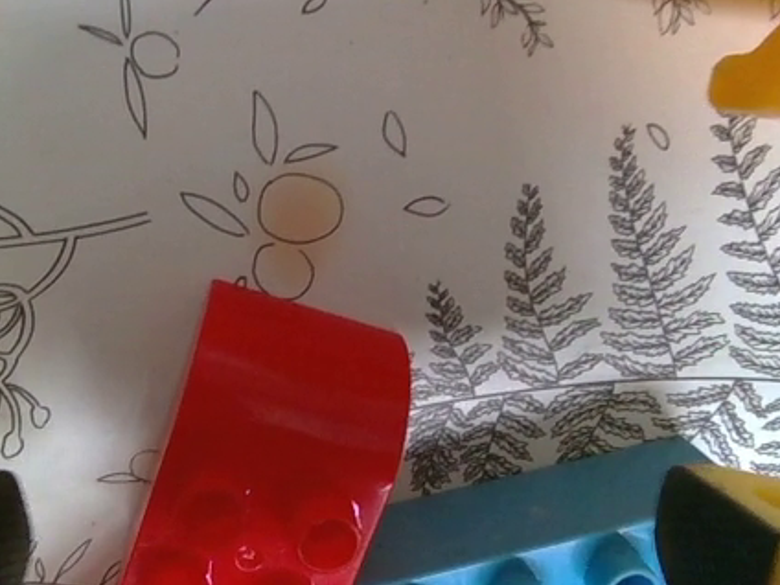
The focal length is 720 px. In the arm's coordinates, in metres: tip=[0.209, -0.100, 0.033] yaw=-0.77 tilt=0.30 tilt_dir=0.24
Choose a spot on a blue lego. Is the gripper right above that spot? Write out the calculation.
Blue lego: at (543, 580)
Going straight down, the gripper lands at: (334, 483)
Error right in the image ≈ 0.032 m
Error up in the image ≈ -0.020 m
Image right, in the arm's axes = (cos(yaw), sin(yaw)) = (cos(-0.77), sin(-0.77)) = (0.718, -0.696)
Image up, in the arm's axes = (-sin(yaw), cos(yaw)) = (0.696, 0.718)
Move = error right * image right + error up * image up = 0.032 * (0.718, -0.696) + (-0.020) * (0.696, 0.718) = (0.009, -0.037) m
New position = tip + move = (0.209, -0.100) + (0.009, -0.037) = (0.218, -0.137) m
Distance to move = sqrt(0.009^2 + (-0.037)^2) = 0.038 m
Lined up (within 0.02 m)? 0.038 >= 0.02, so no
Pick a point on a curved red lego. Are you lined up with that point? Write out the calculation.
Curved red lego: at (265, 497)
Going straight down, the gripper lands at: (334, 483)
Error right in the image ≈ -0.009 m
Error up in the image ≈ -0.002 m
Image right, in the arm's axes = (cos(yaw), sin(yaw)) = (cos(-0.77), sin(-0.77)) = (0.718, -0.696)
Image up, in the arm's axes = (-sin(yaw), cos(yaw)) = (0.696, 0.718)
Move = error right * image right + error up * image up = -0.009 * (0.718, -0.696) + (-0.002) * (0.696, 0.718) = (-0.008, 0.005) m
New position = tip + move = (0.209, -0.100) + (-0.008, 0.005) = (0.201, -0.095) m
Distance to move = sqrt((-0.008)^2 + 0.005^2) = 0.009 m
Lined up (within 0.02 m)? 0.009 < 0.02, so yes
